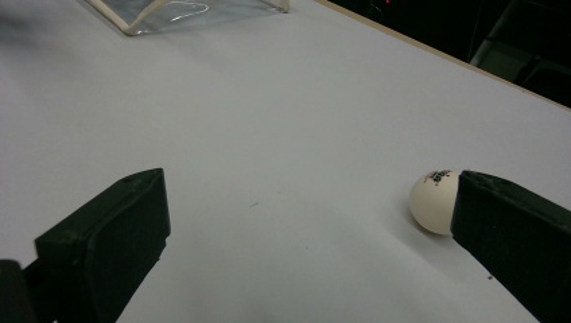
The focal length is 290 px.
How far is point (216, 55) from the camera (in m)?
0.314
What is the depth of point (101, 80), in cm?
25.3
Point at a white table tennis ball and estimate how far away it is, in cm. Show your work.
Location: (435, 189)
Edge pixels: (427, 229), (437, 172)
Size in pixels = sqrt((437 - 427)^2 + (229 - 172)^2) = 58 px
Real size: about 3.6 cm
Distance = focal length * real size / size in pixels = 290 * 3.6 / 58 = 18.0 cm
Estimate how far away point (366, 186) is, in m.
0.212
